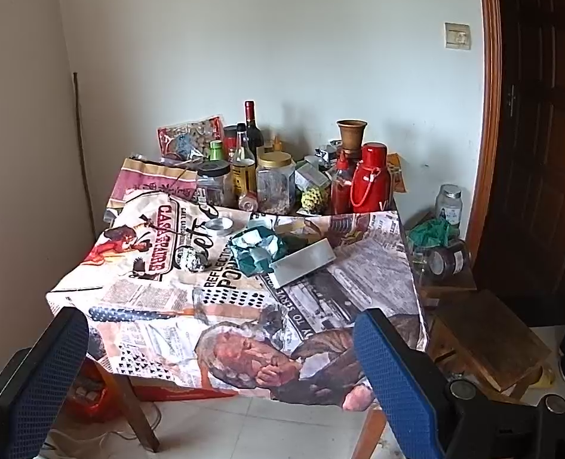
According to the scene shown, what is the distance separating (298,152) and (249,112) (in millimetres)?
264

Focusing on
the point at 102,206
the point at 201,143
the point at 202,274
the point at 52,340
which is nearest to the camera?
the point at 52,340

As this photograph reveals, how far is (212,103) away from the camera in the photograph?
1.181 meters

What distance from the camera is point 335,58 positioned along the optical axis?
1.073 meters

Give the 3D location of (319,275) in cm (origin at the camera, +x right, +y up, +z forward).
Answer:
(7.8, -9.3, 75.1)

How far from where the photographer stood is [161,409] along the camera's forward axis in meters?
1.186

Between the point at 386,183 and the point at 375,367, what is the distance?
2.752 feet

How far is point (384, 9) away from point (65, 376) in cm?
121.1

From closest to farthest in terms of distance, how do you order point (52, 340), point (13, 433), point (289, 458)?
point (13, 433)
point (52, 340)
point (289, 458)

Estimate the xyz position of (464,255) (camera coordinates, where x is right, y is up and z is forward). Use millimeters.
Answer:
(608, -88, 1108)

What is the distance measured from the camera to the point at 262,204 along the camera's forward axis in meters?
1.006

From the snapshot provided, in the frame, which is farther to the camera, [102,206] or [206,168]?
[102,206]

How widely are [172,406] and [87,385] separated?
322mm

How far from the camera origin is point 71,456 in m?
0.940

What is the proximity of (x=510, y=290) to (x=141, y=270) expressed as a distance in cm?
202.1

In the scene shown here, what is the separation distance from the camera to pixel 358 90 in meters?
1.113

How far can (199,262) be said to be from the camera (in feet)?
2.648

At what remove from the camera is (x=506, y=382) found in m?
0.745

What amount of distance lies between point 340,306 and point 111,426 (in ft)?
3.269

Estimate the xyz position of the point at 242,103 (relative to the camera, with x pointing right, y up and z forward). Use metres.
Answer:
(-0.127, 0.420, 1.175)

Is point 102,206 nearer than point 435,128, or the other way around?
point 435,128

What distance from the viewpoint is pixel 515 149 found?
1832mm

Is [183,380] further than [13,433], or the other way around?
[183,380]
